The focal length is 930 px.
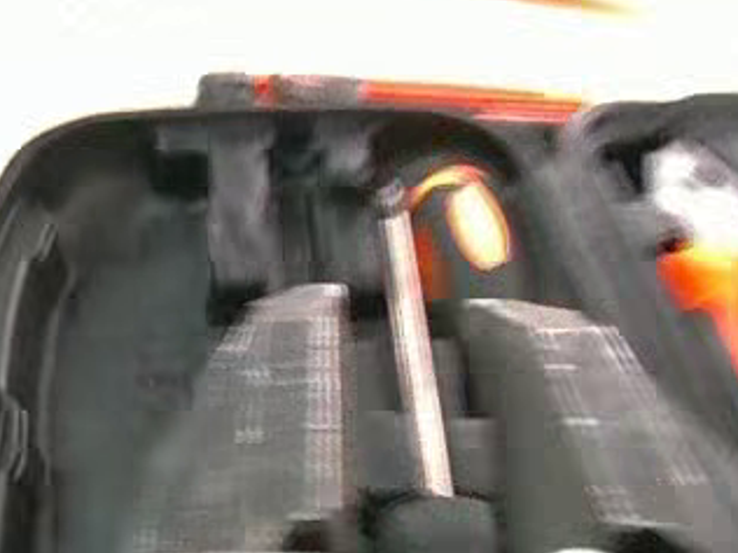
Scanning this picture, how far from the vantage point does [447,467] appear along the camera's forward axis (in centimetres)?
17.5

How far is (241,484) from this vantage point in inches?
2.69

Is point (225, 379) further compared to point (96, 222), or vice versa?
point (96, 222)

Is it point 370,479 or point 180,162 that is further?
point 180,162

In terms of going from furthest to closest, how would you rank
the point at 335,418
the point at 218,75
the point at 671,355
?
1. the point at 218,75
2. the point at 671,355
3. the point at 335,418

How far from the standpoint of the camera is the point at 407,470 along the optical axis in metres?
0.173

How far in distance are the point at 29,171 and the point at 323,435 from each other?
187 mm

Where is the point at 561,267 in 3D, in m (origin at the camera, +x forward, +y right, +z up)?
(0.221, 0.046, 0.002)

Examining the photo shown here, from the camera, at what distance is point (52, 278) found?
0.723 ft

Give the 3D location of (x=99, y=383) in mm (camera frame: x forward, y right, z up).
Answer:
(207, -61, -24)

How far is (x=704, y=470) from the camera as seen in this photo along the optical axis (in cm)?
7.7

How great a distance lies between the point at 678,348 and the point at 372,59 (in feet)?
0.644

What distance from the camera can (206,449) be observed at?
7.2 cm

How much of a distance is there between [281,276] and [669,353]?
0.092 meters

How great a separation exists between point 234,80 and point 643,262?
0.150m

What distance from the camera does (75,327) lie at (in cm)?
21.9

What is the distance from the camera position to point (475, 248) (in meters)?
0.224

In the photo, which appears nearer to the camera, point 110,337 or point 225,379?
point 225,379

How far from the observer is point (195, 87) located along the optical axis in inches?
12.98

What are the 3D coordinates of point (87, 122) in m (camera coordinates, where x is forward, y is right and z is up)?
(0.250, -0.076, 0.042)

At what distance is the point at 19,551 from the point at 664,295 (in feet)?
0.485

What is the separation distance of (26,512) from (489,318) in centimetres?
11.3

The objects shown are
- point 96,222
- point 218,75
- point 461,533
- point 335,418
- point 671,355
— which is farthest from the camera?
point 218,75
